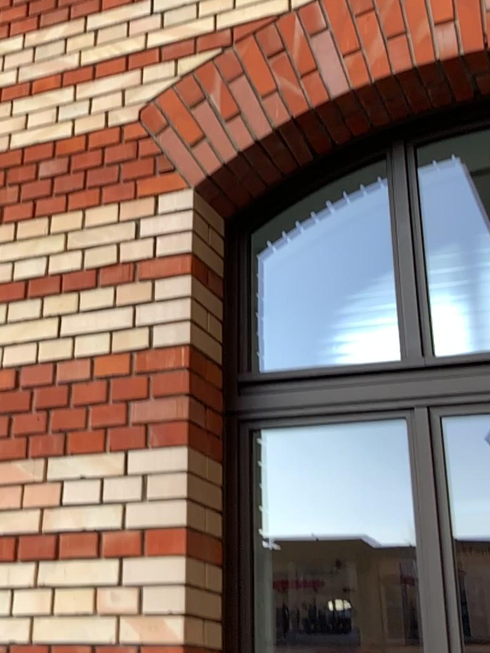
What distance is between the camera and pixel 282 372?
10.0 ft

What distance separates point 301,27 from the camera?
3043 millimetres

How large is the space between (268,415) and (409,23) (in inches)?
48.1

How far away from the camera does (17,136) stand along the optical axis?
131 inches

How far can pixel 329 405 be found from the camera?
9.62 feet

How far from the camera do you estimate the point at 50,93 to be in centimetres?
335

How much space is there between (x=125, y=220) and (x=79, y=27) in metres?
0.84

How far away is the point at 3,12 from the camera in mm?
3572

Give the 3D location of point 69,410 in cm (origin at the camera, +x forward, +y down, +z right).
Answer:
(291, 24, -51)

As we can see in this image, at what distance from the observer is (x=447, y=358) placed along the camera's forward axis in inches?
112

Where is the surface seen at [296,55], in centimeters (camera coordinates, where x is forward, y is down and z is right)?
(302, -83, 16)

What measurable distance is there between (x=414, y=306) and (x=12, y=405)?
1220 millimetres

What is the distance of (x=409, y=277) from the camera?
299 centimetres

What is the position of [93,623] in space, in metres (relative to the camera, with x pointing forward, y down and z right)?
(2.69, 0.77, -0.40)

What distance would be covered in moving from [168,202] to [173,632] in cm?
120

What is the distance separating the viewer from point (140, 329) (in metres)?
2.90
